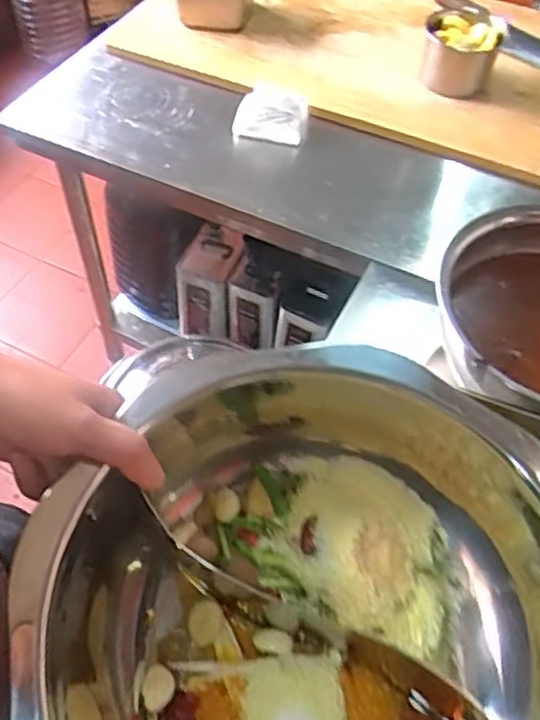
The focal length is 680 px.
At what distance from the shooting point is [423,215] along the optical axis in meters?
1.021

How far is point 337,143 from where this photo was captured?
1141 millimetres

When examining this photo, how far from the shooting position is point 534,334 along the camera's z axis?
0.821 meters

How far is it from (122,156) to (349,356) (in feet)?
2.533

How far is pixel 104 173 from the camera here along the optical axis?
1121mm

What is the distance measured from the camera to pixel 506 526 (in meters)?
0.479

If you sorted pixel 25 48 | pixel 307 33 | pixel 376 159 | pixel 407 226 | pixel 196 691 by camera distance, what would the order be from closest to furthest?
pixel 196 691
pixel 407 226
pixel 376 159
pixel 307 33
pixel 25 48

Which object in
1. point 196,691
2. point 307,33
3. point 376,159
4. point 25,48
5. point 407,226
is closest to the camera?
point 196,691

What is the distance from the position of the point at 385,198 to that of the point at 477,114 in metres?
0.285

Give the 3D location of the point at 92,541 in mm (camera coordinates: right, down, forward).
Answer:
(-151, 155, 575)

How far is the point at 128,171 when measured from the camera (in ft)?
3.609

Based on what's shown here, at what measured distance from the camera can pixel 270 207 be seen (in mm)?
1059

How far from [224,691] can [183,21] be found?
4.084 ft

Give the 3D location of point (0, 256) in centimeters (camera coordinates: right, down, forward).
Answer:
(-85.9, -32.9, 210.2)

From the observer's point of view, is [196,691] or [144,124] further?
[144,124]

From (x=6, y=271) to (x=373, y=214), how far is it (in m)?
1.458

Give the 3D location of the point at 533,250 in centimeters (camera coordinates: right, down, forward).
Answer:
(32.8, -13.8, 85.9)

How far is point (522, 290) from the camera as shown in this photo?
2.803ft

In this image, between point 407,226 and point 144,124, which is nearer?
point 407,226

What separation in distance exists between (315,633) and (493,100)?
1037mm

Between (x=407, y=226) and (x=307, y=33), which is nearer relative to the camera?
(x=407, y=226)

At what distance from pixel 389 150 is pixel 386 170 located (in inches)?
2.83

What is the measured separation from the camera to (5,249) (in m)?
2.081
